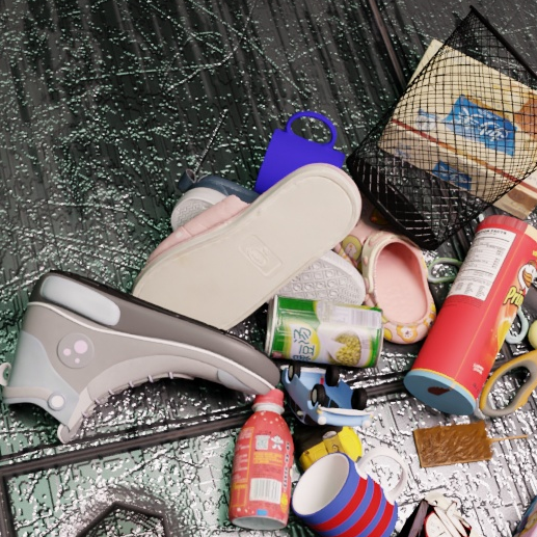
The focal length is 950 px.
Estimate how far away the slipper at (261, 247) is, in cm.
96.8
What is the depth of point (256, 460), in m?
0.922
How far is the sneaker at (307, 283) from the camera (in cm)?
104.4
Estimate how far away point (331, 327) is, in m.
0.981
